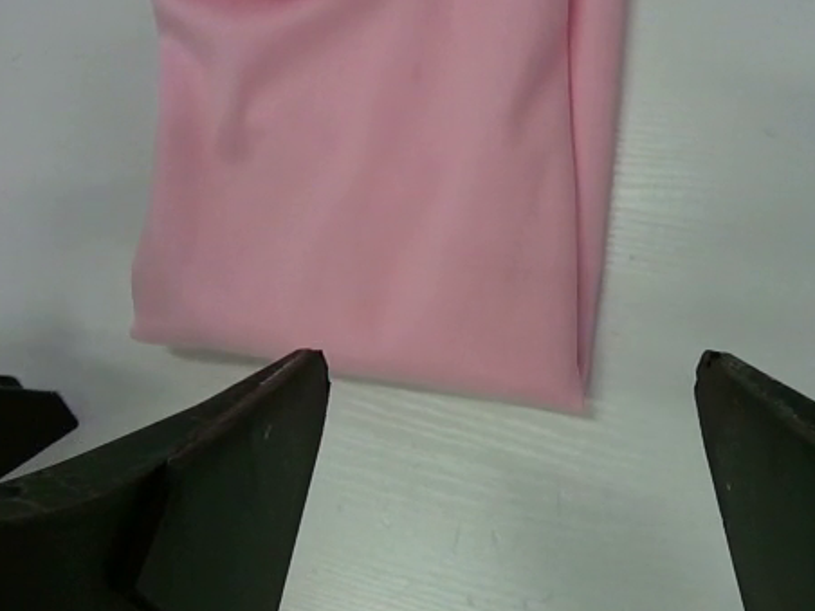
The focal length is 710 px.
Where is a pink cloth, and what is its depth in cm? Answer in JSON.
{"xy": [392, 9], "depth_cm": 24.3}
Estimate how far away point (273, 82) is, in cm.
25.9
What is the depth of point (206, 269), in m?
0.253
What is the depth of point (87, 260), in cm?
29.8
